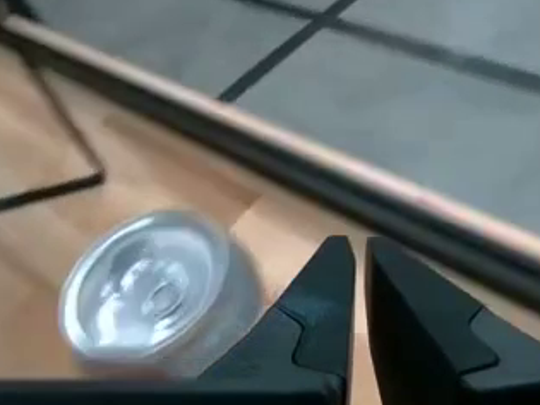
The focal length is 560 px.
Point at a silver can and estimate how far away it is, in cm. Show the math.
Position in the image: (160, 296)
Edge pixels: (82, 361), (230, 240)
Apparent size = sqrt((230 - 82)^2 + (361 - 240)^2) = 191 px
Real size ≈ 5.3 cm
Distance from the camera = focal length * real size / apparent size = 560 * 5.3 / 191 = 15.5 cm
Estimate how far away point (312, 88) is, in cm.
171.2
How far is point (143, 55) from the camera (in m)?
2.05
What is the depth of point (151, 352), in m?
0.15
